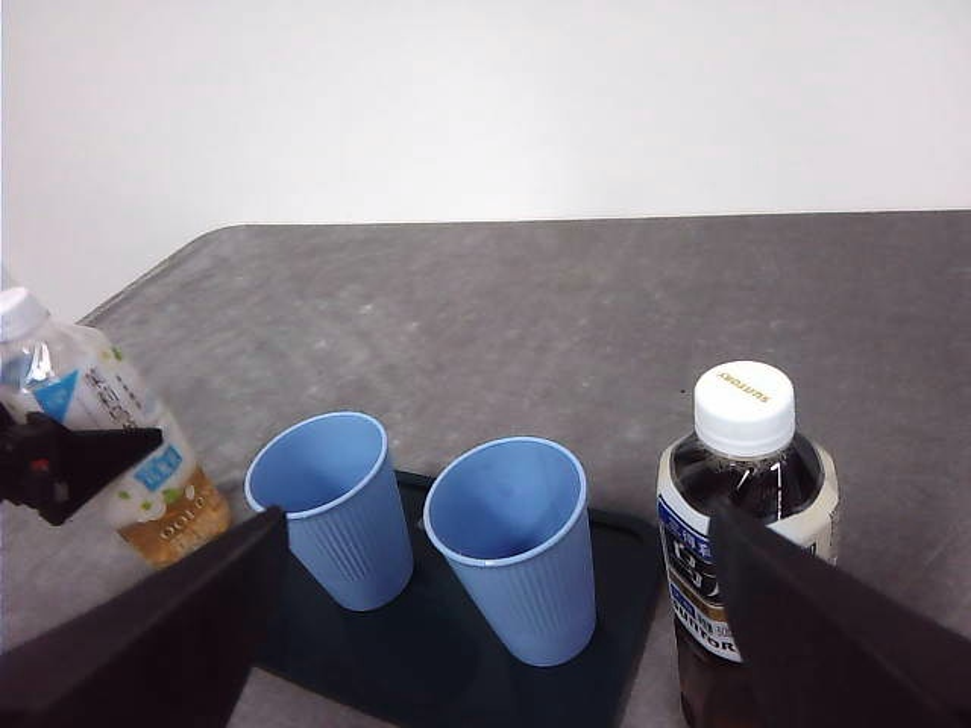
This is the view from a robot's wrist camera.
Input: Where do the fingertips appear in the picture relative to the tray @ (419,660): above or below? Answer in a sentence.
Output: The fingertips appear above the tray @ (419,660) in the picture.
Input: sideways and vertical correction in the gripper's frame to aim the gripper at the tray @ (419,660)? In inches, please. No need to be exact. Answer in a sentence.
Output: It's 2 inches left and 9 inches down in the gripper's frame.
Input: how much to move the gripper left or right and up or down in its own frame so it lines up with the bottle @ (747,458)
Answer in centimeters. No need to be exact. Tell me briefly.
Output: Move 8 centimeters right and 4 centimeters down.
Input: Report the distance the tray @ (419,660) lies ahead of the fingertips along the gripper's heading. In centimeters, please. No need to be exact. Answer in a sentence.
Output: To be level with the tray @ (419,660), the gripper must still advance 20 centimeters.
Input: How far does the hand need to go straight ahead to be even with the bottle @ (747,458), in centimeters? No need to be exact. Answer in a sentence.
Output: The along-axis distance from the fingertips to the bottle @ (747,458) works out to 9 centimeters.
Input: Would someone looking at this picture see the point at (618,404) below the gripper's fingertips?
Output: No.
